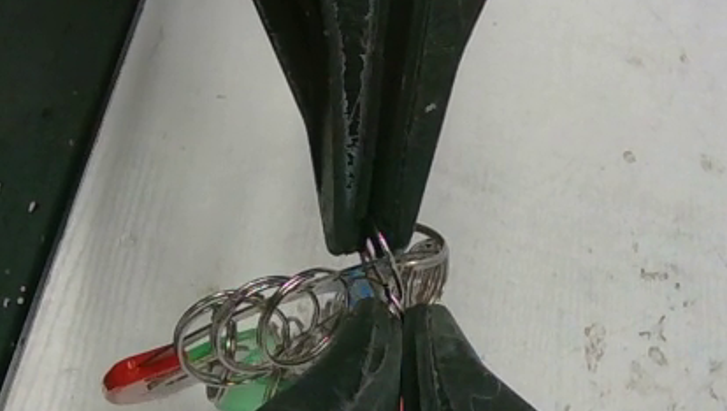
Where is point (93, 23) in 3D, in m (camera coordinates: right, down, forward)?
(-0.113, -0.076, 0.332)

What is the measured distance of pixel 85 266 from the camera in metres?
0.295

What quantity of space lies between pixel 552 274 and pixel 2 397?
0.225m

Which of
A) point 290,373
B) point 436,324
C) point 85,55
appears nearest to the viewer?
point 436,324

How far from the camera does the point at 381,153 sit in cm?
13.8

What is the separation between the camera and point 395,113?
0.134 m

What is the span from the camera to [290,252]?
0.316 metres

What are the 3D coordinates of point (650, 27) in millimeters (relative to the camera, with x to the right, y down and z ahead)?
(157, -98, 410)

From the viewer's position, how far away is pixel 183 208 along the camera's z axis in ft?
1.025

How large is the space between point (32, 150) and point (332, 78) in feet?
0.703

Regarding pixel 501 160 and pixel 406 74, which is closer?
pixel 406 74

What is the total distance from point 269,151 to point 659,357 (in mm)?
198

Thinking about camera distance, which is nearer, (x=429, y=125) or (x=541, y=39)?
(x=429, y=125)

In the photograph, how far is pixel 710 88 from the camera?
1.326ft

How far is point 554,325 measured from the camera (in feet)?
1.087

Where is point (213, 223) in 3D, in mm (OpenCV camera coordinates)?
(-60, 8, 313)

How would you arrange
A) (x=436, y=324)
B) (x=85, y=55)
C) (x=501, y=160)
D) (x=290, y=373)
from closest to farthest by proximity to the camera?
(x=436, y=324) < (x=290, y=373) < (x=85, y=55) < (x=501, y=160)

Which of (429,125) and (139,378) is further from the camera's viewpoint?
(139,378)

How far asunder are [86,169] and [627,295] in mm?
241

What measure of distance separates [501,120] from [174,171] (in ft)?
0.501

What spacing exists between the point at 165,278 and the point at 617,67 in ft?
0.821

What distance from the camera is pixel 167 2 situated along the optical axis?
345 millimetres

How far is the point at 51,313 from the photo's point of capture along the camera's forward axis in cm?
28.7
